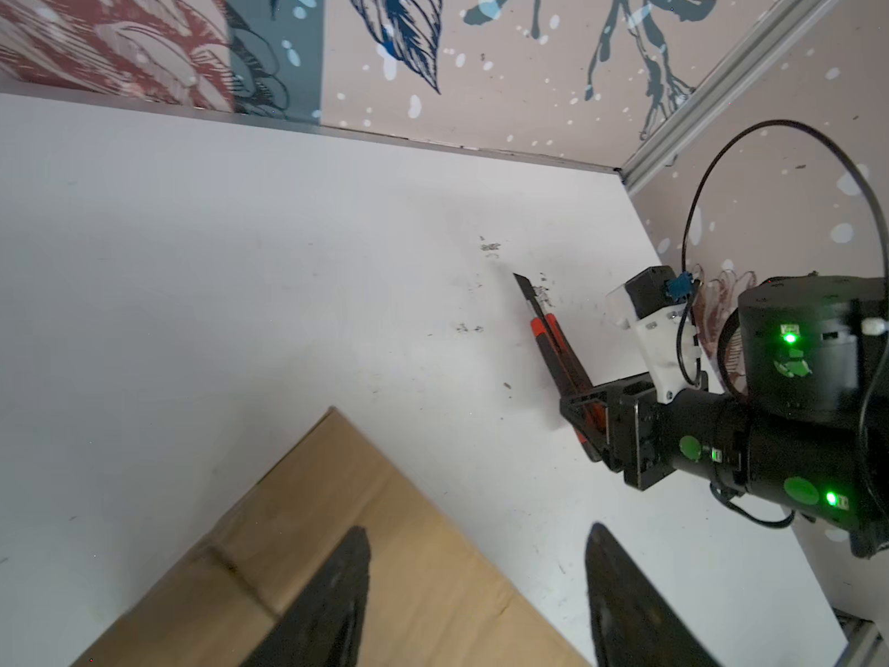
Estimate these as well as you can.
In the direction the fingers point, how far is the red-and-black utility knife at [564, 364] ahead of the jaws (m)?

0.252 m forward.

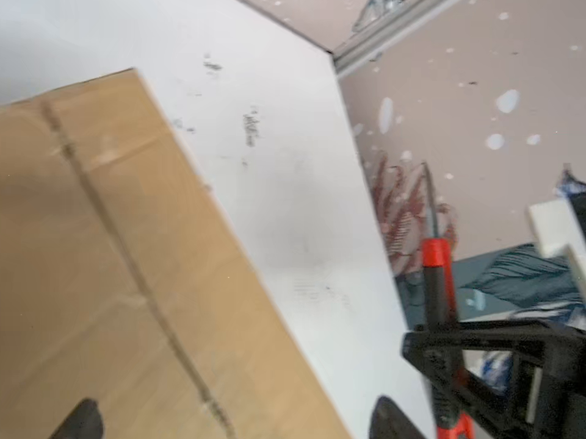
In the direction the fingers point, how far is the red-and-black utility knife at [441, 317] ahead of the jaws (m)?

0.133 m forward.

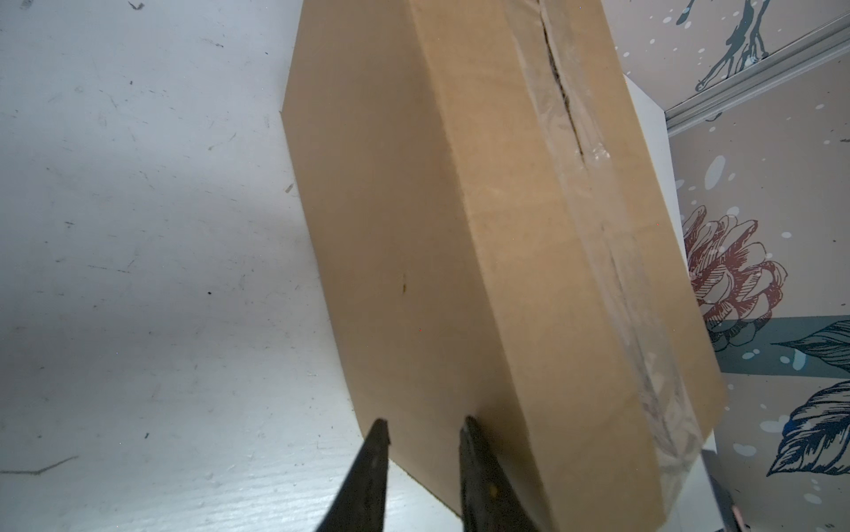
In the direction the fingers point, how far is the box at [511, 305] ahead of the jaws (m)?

0.008 m forward.

